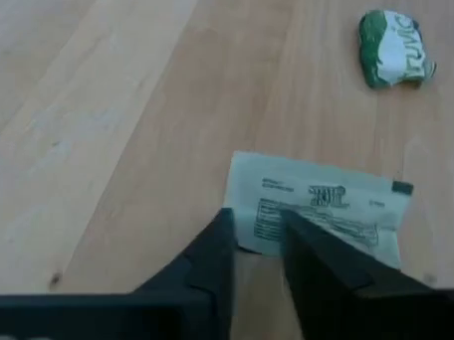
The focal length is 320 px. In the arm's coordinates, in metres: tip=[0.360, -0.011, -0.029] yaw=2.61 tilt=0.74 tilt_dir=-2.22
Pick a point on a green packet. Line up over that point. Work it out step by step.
Green packet: at (395, 62)
Going straight down, the gripper lands at: (254, 220)
Offset right in the image ≈ 0.058 m
Offset up in the image ≈ 0.063 m
Image right, in the arm's axes = (cos(yaw), sin(yaw)) = (cos(2.61), sin(2.61)) = (-0.862, 0.507)
Image up, in the arm's axes = (-sin(yaw), cos(yaw)) = (-0.507, -0.862)
Move = offset right × image right + offset up × image up = 0.058 × (-0.862, 0.507) + 0.063 × (-0.507, -0.862) = (-0.082, -0.025) m
New position = tip + move = (0.360, -0.011) + (-0.082, -0.025) = (0.278, -0.036) m
Length of the move = √((-0.082)² + (-0.025)²) = 0.086 m
Already lined up (within 0.02 m)? 0.086 ≥ 0.02, so no
